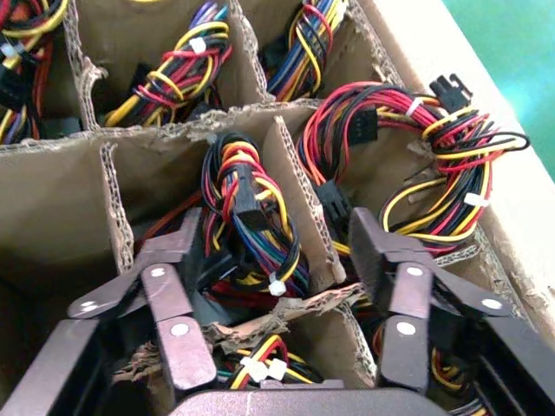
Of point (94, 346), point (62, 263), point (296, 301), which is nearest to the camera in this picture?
point (94, 346)

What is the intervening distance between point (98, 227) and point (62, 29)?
102 millimetres

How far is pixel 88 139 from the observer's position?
14.9 centimetres

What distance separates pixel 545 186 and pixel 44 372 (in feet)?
1.024

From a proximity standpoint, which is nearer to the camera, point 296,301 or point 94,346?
point 94,346

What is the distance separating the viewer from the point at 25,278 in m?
0.234

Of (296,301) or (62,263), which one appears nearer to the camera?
(296,301)

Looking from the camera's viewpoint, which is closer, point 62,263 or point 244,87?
point 244,87

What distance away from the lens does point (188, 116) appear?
0.186m

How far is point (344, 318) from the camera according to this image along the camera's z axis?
0.516 ft

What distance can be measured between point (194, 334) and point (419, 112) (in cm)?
15.6

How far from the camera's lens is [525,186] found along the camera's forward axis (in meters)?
0.264

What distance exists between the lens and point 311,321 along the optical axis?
0.556 feet

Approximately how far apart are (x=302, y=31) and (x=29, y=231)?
17.4 centimetres

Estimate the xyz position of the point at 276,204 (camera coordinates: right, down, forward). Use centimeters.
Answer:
(-0.1, -0.1, 16.1)

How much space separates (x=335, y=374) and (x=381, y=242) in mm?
71

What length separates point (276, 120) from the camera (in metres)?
0.185

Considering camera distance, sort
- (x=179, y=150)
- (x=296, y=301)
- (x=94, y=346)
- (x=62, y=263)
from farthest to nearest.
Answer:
(x=62, y=263) → (x=179, y=150) → (x=296, y=301) → (x=94, y=346)

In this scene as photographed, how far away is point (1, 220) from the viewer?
0.562 ft

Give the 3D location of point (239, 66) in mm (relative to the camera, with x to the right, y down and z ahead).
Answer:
(-20, -75, 201)

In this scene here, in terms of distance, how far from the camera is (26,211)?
0.173 meters

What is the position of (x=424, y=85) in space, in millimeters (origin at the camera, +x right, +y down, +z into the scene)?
(77, -64, 203)

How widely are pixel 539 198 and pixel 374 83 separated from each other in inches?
6.23
